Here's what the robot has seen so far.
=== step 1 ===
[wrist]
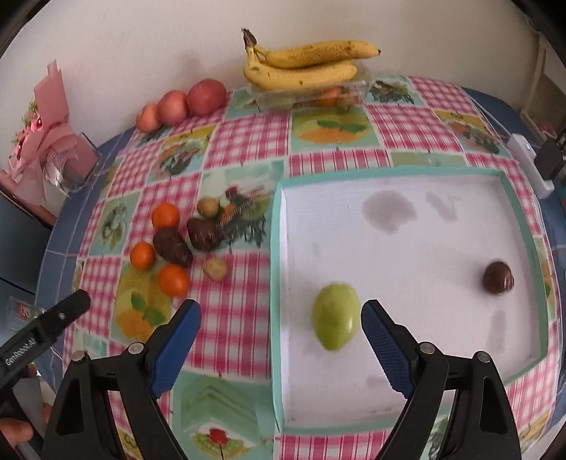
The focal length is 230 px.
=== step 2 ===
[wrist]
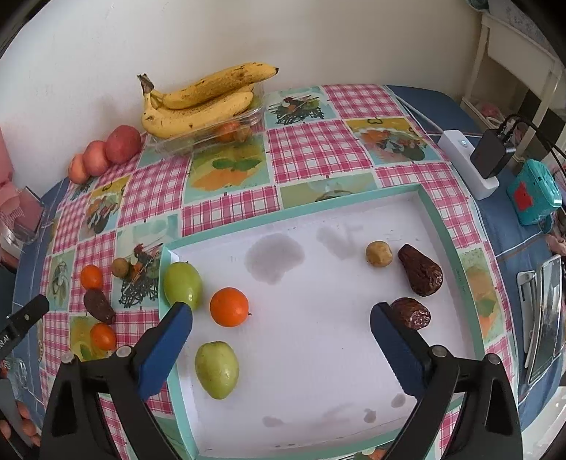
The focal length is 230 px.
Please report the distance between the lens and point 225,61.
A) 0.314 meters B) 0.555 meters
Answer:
A) 0.314 meters
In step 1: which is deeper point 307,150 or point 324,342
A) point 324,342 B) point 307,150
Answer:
B) point 307,150
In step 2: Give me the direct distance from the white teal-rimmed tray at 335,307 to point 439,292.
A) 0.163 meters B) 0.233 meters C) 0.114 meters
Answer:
C) 0.114 meters
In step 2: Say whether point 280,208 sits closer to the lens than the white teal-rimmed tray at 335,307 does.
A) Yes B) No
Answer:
B) No
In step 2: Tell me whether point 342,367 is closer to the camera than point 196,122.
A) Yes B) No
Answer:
A) Yes
